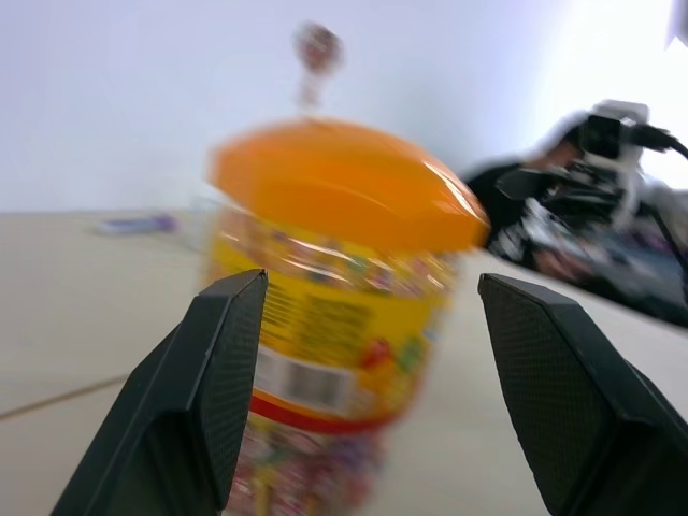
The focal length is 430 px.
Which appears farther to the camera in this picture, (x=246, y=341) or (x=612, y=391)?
(x=246, y=341)

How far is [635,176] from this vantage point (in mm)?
371

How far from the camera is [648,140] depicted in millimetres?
362

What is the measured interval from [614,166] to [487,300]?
14.05 inches

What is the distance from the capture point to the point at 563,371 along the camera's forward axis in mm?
67

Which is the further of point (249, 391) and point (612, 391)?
point (249, 391)

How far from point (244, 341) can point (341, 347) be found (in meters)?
0.100

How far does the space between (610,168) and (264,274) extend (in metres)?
0.385

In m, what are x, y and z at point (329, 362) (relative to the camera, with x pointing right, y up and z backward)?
(-0.006, -0.043, -0.179)

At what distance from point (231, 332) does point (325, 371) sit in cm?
11.4

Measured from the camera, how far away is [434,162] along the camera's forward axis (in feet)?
0.610

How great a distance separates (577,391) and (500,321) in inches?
1.19

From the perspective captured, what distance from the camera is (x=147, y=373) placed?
0.063 metres

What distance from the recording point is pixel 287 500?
22.2cm

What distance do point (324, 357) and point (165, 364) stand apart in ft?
0.388

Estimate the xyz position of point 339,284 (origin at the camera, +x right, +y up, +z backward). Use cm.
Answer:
(-0.2, -1.0, -16.8)

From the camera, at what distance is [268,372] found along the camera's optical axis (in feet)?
0.599

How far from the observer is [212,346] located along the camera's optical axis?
0.214 ft

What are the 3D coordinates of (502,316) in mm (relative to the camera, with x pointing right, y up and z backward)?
(35, -12, -93)

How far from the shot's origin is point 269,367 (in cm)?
18.2
